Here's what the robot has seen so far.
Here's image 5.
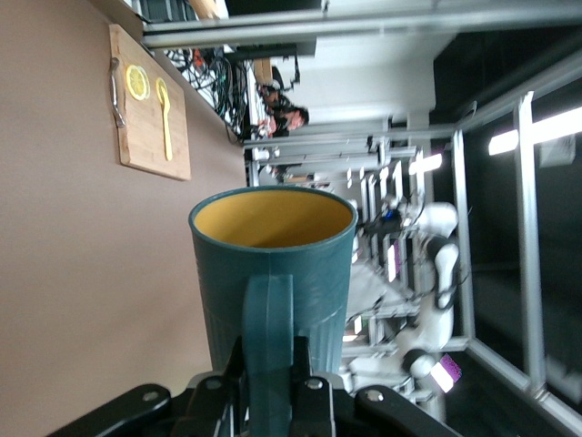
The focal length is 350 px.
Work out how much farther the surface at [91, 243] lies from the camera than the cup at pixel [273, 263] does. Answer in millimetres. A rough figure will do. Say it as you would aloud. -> three hundred seventy-one millimetres
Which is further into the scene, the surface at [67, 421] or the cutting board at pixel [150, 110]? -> the cutting board at pixel [150, 110]
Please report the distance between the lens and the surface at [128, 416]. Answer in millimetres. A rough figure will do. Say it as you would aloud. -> ninety-nine millimetres
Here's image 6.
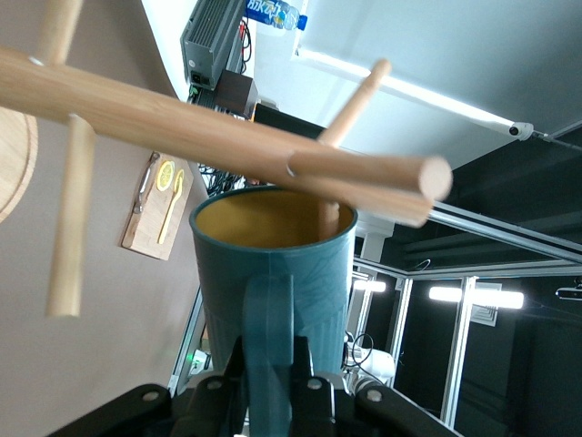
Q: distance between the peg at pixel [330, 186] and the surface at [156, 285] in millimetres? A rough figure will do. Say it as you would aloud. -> nine hundred thirty-two millimetres
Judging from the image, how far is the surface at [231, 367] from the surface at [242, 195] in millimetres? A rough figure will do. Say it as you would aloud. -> eighty-five millimetres
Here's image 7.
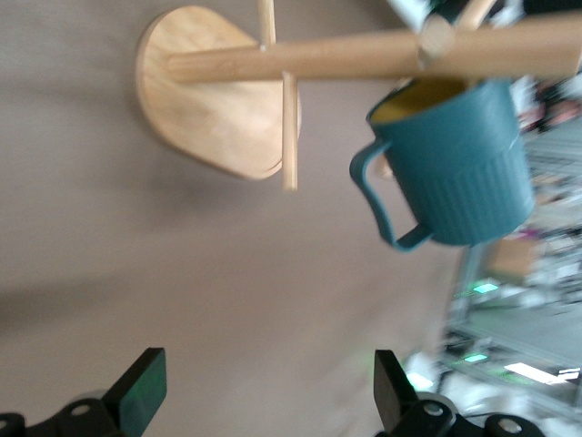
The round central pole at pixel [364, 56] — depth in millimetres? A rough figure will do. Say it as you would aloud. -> one hundred ninety-six millimetres
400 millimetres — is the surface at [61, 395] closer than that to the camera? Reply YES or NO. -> YES
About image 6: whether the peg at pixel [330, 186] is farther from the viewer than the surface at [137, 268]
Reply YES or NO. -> NO
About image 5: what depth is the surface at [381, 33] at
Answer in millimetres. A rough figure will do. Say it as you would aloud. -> seven hundred thirty-five millimetres
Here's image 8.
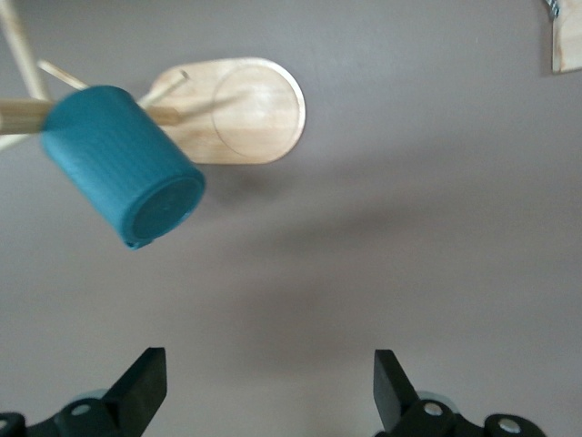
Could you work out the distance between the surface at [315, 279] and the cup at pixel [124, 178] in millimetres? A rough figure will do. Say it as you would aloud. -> three hundred fifty-five millimetres
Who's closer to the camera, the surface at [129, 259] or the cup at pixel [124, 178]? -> the cup at pixel [124, 178]
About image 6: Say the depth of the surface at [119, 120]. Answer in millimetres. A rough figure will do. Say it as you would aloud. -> one hundred forty-seven millimetres
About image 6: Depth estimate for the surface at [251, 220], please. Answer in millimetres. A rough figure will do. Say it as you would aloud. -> one hundred eighty-nine millimetres
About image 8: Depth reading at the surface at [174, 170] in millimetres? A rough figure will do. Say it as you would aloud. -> two hundred sixty-four millimetres
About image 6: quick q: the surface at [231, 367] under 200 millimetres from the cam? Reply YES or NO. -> YES
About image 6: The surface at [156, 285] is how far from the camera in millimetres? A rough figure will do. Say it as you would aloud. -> nine hundred seventy-nine millimetres
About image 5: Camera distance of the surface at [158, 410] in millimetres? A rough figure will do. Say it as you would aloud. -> one hundred six millimetres
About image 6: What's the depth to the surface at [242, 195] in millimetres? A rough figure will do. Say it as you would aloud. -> one hundred eighty-two millimetres
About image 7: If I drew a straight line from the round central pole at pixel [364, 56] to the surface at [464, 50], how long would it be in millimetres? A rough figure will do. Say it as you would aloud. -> fifty-three millimetres
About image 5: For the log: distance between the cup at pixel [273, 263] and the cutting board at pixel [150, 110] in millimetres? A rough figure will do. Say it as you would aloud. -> six hundred seventy-six millimetres
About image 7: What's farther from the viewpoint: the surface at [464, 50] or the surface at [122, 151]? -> the surface at [122, 151]
